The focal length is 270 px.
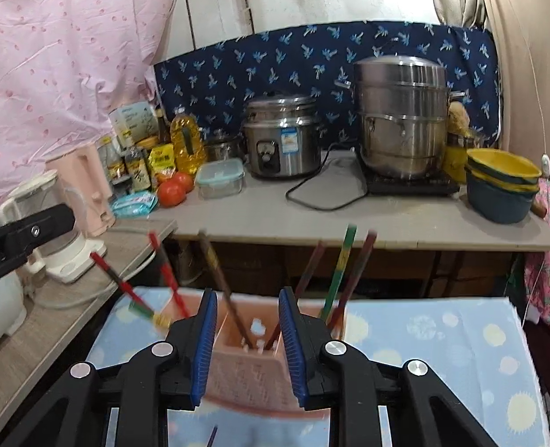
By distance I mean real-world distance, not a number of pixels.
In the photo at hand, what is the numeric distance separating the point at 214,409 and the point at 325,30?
43.65 inches

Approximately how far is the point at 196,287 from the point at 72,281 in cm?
47.3

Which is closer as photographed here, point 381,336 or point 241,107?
point 381,336

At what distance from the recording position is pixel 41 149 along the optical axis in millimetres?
570

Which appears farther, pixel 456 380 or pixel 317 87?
pixel 317 87

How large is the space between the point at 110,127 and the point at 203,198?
0.529 meters

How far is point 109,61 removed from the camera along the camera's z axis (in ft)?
2.500

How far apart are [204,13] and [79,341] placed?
1.292 meters

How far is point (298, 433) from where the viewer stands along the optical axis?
250mm

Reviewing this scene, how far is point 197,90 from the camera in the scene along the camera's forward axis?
104.9 cm

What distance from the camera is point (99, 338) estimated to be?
390mm

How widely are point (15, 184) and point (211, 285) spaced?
69.7 cm

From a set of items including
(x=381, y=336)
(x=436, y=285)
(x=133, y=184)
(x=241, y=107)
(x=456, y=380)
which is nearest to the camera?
(x=456, y=380)

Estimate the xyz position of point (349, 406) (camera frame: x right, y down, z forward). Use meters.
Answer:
(0.019, 0.044, 0.055)

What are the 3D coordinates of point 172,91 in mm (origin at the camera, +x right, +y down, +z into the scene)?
(-449, -602, 1072)

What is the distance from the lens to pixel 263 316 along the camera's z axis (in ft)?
0.895

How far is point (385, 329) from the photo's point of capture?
373mm

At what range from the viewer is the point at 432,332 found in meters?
0.345

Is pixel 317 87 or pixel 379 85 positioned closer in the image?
pixel 379 85

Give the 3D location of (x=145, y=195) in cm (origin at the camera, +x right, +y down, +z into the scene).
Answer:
(-40.7, -9.1, 80.2)

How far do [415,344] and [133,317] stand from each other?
1.576ft

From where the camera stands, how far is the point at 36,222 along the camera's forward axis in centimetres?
10.4

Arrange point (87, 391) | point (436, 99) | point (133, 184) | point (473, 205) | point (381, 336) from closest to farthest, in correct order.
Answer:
point (87, 391) → point (381, 336) → point (436, 99) → point (473, 205) → point (133, 184)
